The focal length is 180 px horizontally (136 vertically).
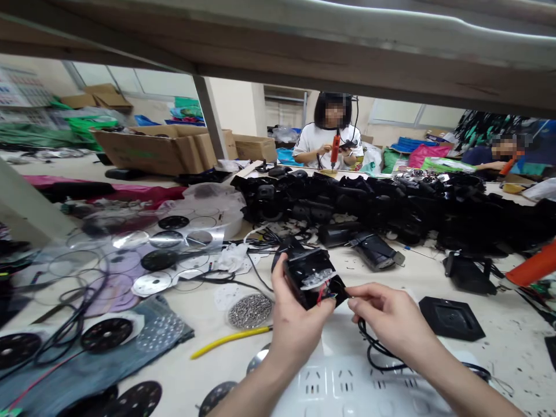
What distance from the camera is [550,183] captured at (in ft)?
2.108

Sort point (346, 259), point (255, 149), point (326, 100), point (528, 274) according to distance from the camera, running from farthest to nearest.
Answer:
point (255, 149) > point (326, 100) > point (346, 259) > point (528, 274)

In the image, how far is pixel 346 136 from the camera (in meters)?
1.100

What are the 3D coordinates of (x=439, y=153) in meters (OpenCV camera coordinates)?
(2.022, -0.934, 1.855)

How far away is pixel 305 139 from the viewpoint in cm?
117.0

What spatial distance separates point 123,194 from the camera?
0.812 meters

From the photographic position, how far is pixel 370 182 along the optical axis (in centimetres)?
74.4

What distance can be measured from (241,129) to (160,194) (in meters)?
1.281

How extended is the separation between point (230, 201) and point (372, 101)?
117.22 inches

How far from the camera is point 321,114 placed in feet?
3.227

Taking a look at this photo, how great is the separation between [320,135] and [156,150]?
2.765 feet

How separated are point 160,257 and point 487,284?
2.221 feet

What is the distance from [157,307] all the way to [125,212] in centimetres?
42.4

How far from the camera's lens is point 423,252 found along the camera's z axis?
424 mm

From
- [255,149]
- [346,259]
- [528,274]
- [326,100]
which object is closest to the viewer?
[528,274]

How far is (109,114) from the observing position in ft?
9.377

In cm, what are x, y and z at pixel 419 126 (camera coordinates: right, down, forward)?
(212.4, -167.8, 231.2)

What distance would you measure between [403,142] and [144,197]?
9.603 ft

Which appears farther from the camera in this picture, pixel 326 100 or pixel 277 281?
pixel 326 100

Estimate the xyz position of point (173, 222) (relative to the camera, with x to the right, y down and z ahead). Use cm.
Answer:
(-20.3, 3.9, 45.4)

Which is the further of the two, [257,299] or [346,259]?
[346,259]

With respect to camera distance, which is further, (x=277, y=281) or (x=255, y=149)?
(x=255, y=149)

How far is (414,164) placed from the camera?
209.9cm
